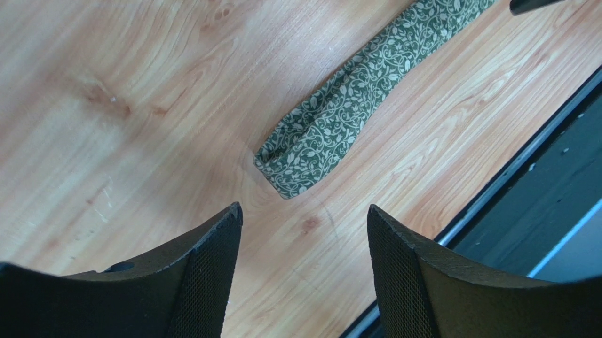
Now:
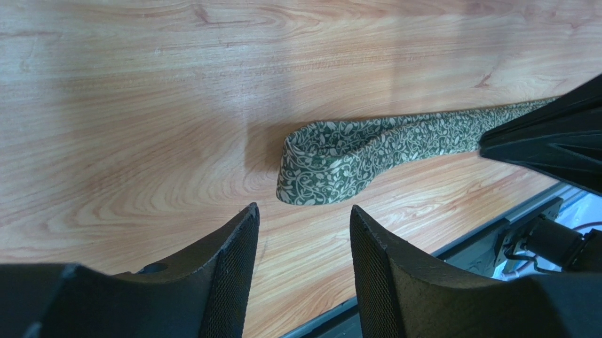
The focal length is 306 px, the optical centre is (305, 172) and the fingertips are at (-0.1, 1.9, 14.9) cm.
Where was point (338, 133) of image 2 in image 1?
[308, 112]
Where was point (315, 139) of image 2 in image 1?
[290, 131]
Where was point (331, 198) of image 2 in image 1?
[316, 177]
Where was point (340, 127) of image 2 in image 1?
[305, 107]
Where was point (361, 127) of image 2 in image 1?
[326, 91]
